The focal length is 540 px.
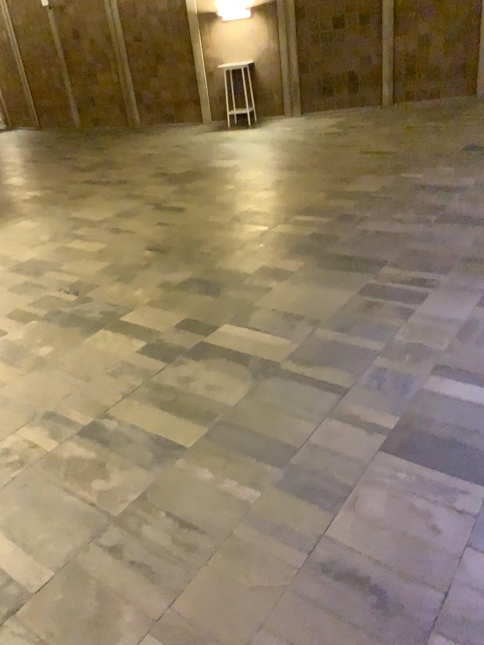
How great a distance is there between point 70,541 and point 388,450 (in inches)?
53.1

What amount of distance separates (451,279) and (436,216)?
1319 millimetres

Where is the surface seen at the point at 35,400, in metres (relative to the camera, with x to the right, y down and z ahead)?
(-1.14, 0.47, 2.98)

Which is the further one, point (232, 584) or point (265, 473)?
point (265, 473)

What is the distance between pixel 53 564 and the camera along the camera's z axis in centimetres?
199

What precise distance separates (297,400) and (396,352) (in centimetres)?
67

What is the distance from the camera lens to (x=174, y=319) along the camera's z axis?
367cm

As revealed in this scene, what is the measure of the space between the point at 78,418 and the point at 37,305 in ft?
5.52

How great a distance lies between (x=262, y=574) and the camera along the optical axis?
186cm

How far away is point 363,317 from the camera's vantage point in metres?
3.38

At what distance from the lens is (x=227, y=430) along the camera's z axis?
2.56m

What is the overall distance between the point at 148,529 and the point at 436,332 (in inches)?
76.8

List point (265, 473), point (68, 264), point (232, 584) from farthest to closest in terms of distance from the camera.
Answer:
point (68, 264)
point (265, 473)
point (232, 584)

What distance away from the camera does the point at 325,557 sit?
189 centimetres

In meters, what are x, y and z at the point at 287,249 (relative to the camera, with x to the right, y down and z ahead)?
(0.40, -0.56, 4.57)

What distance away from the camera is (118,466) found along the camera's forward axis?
7.97 ft

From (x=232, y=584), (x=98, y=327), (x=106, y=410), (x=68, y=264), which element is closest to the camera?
(x=232, y=584)

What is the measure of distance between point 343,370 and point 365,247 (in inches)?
71.4

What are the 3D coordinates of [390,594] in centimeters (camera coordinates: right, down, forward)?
(49, 91, 174)

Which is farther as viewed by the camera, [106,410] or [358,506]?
[106,410]

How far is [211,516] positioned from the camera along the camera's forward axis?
2.11m

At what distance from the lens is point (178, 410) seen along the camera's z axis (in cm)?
275

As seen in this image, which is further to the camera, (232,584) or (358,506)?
(358,506)
